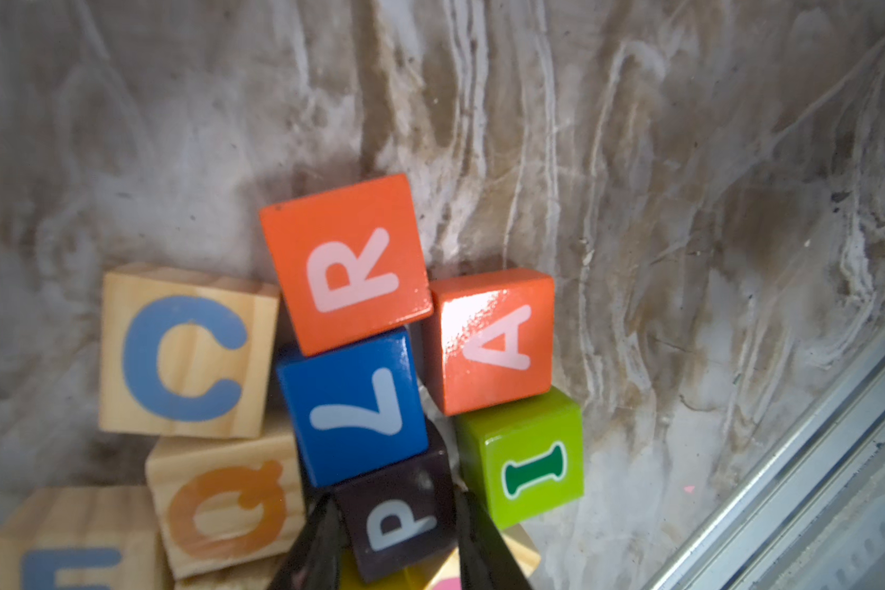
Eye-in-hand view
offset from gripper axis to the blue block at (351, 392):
Left by 0.5 inches and up by 1.5 inches
